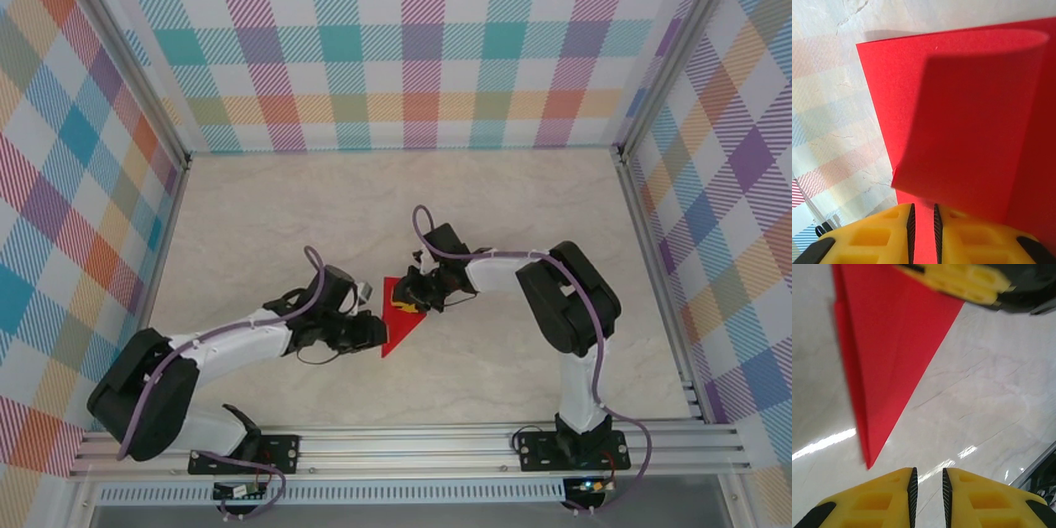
Q: What distance is the red paper sheet near (886, 346) from the camera at?
A: Looks like 4.9 inches.
Q: Let me check the distance from the marbled counter near (1002, 390) to the red paper sheet near (886, 346).
A: 5.6 inches
Q: is point (881, 416) nearer to camera compared to the marbled counter near (1002, 390)
Answer yes or no.
A: Yes
Q: Does point (920, 501) appear closer to the camera than point (827, 371) in this picture? Answer yes or no.
A: No
Q: I want the depth gap: how far behind point (883, 507) is point (944, 371)?
A: Just about 3.5 inches.
Q: depth check: point (955, 272) beyond point (934, 494)? Answer yes or no.
A: No
Q: Point (934, 494) from point (944, 371), distance?
A: It's about 4.2 inches.
